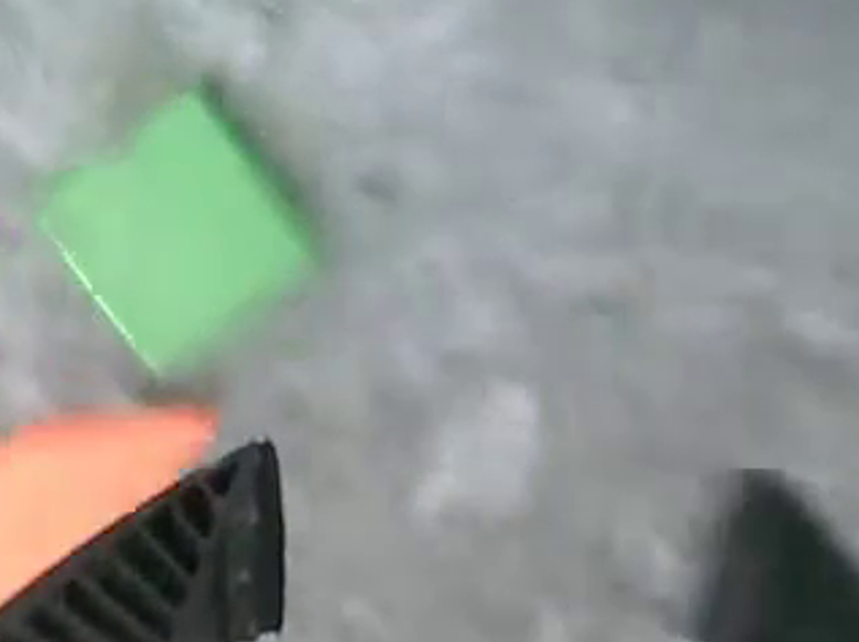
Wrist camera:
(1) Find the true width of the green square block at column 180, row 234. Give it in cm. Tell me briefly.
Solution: 3.7 cm, roughly.
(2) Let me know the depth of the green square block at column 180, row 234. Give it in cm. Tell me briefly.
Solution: 20.1 cm.
